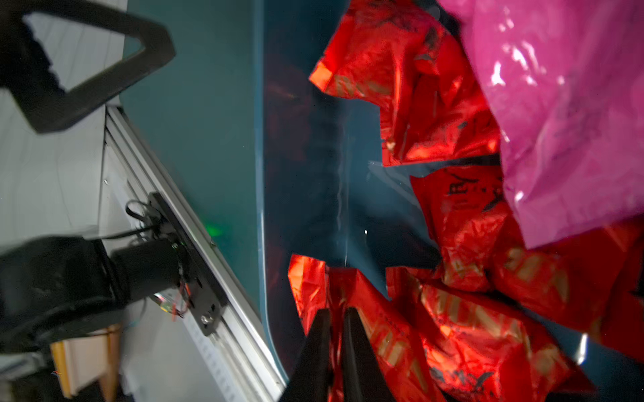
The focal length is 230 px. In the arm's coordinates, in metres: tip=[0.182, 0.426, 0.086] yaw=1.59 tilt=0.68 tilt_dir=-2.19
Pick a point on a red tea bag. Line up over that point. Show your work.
Red tea bag: at (495, 356)
Where the gripper would land: (382, 270)
Error right in the picture ≈ 0.061 m
Error up in the picture ≈ -0.013 m
Picture right, in the arm's axes = (cos(yaw), sin(yaw)) = (cos(1.59), sin(1.59)) = (-0.019, 1.000)
Picture up, in the arm's axes = (-sin(yaw), cos(yaw)) = (-1.000, -0.019)
Move = error right × picture right + error up × picture up = 0.061 × (-0.019, 1.000) + (-0.013) × (-1.000, -0.019) = (0.012, 0.061) m
Target = tip + move = (0.182, 0.426) + (0.012, 0.061) = (0.194, 0.487) m
Distance to move = √(0.012² + 0.061²) = 0.062 m
Lined up already (within 0.02 m)? 0.062 ≥ 0.02, so no
